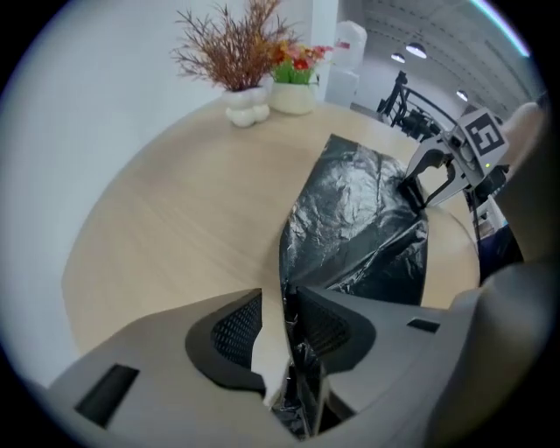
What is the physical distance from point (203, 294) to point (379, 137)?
19.16 inches

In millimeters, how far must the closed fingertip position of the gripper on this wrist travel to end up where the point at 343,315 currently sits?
59

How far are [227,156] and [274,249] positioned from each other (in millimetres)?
194

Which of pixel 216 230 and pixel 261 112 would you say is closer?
pixel 216 230

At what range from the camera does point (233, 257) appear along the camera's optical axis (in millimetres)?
144

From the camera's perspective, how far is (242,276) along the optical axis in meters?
0.136

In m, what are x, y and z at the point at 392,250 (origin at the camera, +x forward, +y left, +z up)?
(0.135, -0.145, -0.035)

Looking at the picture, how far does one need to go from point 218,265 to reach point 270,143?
23.1 cm

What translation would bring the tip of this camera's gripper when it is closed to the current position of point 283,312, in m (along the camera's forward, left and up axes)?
(0.009, 0.003, -0.038)

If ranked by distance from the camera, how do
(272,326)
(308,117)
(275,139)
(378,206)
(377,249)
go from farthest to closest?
(308,117) → (275,139) → (378,206) → (377,249) → (272,326)

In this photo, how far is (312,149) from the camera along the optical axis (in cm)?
22.7

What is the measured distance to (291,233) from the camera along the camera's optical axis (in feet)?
0.504

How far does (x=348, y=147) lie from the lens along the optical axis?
0.232m

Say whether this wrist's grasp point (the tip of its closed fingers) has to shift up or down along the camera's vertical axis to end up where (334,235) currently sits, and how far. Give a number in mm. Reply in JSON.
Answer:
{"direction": "up", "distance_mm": 38}

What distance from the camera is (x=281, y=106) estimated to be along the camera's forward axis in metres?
0.281

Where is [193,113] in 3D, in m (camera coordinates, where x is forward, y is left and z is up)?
(0.364, 0.320, 0.419)

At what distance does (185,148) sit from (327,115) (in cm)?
38.4

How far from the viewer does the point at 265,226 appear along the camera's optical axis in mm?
161

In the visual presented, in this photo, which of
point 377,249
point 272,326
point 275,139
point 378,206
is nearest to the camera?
point 272,326

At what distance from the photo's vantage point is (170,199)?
0.184 meters

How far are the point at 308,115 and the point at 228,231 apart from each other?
36.9cm

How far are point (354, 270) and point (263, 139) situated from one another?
0.275m

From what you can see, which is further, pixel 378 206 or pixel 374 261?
pixel 378 206

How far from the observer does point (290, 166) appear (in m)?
0.205

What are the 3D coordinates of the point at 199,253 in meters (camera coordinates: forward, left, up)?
(0.146, 0.097, -0.037)

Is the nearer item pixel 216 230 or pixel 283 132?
pixel 216 230

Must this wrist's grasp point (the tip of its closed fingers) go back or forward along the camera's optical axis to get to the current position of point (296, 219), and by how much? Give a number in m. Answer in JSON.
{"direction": "forward", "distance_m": 0.052}
